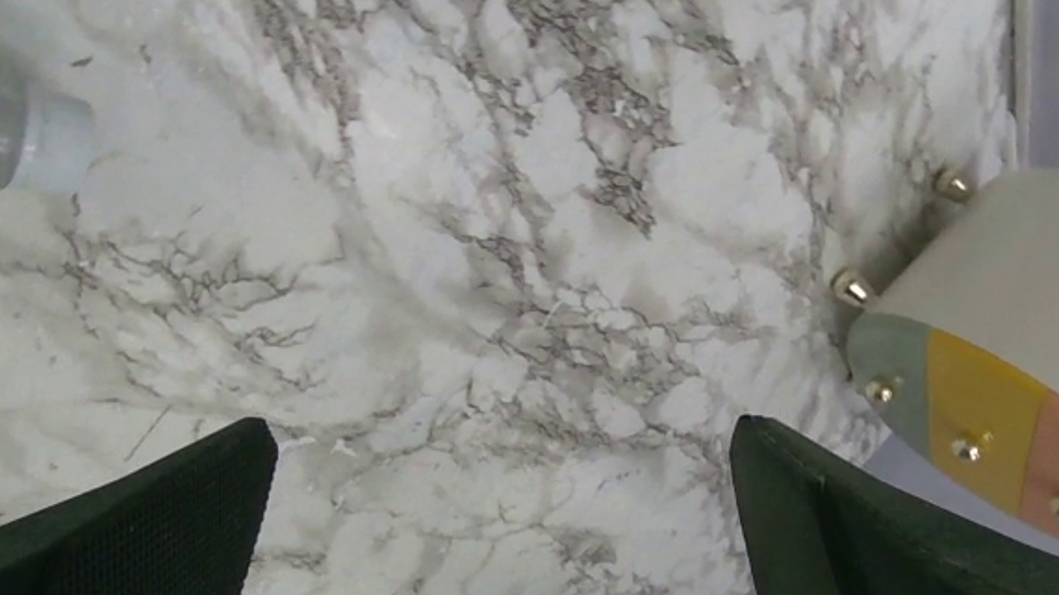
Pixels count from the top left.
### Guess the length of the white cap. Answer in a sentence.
It's 1.1 inches long.

